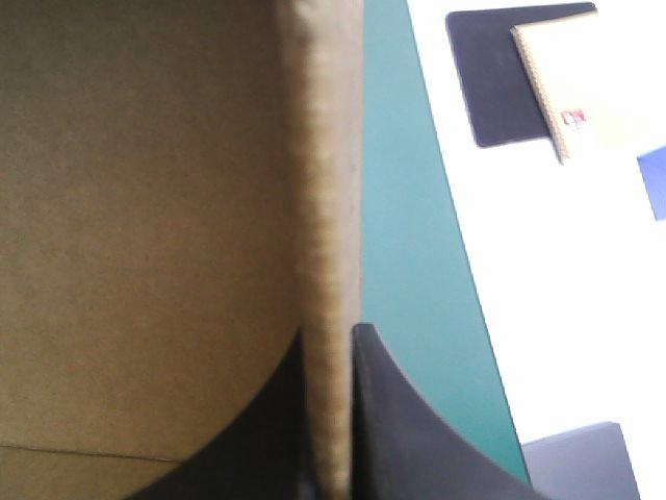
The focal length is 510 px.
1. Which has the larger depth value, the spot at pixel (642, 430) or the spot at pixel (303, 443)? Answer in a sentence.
The spot at pixel (642, 430) is further away.
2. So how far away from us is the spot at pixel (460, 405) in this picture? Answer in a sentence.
It's roughly 39.0 cm from the lens.
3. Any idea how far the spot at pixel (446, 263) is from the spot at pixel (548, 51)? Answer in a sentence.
The distance is about 23.4 cm.
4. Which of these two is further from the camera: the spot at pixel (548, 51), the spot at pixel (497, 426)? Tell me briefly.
Farther: the spot at pixel (548, 51)
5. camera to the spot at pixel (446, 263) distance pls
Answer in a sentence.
The depth is 41.3 cm.
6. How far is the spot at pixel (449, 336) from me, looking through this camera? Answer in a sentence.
I'd say 40.1 cm.
